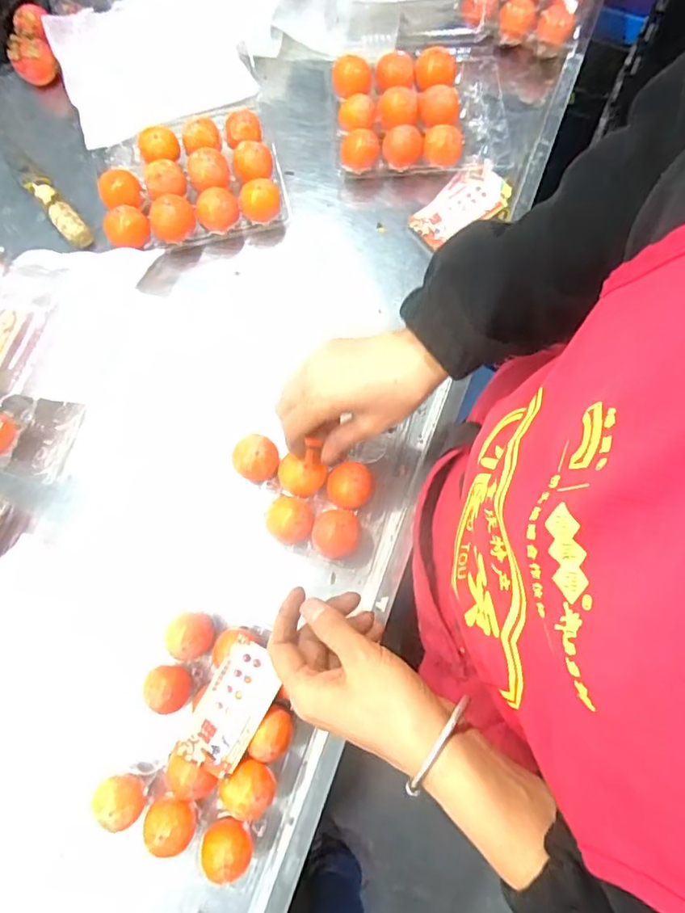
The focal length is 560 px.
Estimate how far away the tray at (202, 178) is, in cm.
60.1
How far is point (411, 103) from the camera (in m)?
0.602
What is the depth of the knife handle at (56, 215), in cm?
60.7
